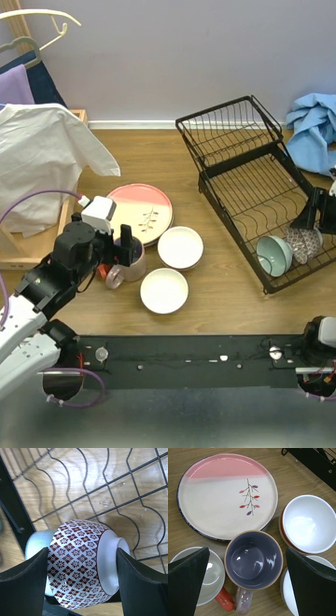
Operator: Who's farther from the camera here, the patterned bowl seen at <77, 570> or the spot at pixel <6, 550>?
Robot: It's the spot at pixel <6, 550>.
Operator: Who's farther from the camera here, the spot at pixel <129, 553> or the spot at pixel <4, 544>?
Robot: It's the spot at pixel <4, 544>.
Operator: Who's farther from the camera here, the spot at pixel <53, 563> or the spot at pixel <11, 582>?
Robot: It's the spot at pixel <53, 563>.
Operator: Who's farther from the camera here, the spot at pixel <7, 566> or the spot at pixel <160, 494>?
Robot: It's the spot at pixel <7, 566>.
